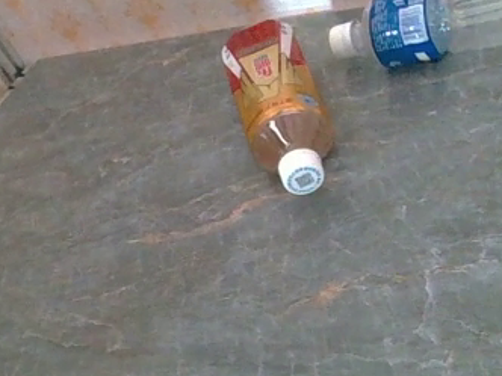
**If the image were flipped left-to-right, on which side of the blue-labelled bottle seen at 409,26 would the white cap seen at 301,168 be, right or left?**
Right

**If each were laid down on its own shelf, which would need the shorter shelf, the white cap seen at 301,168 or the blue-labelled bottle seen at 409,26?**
The white cap

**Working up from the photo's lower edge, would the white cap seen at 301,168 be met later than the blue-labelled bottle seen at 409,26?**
No

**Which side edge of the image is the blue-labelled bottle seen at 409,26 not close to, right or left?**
Left

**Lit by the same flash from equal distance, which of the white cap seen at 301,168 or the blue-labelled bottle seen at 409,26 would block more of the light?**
The blue-labelled bottle

